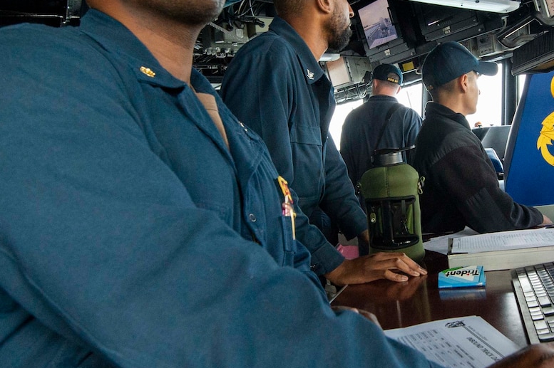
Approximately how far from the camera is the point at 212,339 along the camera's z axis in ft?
1.68

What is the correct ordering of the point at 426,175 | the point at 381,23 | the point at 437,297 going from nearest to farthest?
the point at 437,297, the point at 426,175, the point at 381,23

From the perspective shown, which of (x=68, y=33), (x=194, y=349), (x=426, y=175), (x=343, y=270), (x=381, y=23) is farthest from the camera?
(x=381, y=23)

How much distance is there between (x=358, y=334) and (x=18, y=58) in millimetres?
472

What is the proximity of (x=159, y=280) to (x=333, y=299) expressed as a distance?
843 millimetres

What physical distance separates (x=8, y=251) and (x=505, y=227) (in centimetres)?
192

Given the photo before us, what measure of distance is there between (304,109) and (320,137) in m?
0.16

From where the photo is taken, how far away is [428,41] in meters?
5.29

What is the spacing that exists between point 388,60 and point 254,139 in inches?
188

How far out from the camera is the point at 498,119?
6129 mm

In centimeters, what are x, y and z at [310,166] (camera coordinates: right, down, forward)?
(13, -6, 203)

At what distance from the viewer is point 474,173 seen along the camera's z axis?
2.18m

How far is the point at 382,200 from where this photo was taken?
5.21 ft

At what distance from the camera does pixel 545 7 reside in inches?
133

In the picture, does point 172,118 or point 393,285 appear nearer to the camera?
point 172,118

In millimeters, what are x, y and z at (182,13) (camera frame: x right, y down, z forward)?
(-183, -345, 1150)

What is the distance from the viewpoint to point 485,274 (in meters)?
1.30

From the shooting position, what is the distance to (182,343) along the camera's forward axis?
514mm

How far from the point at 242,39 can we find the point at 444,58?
8.59ft

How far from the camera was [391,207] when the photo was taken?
159 centimetres

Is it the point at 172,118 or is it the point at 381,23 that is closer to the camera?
the point at 172,118

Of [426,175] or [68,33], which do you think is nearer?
[68,33]

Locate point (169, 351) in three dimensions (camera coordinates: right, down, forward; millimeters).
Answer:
(-91, 148, 517)
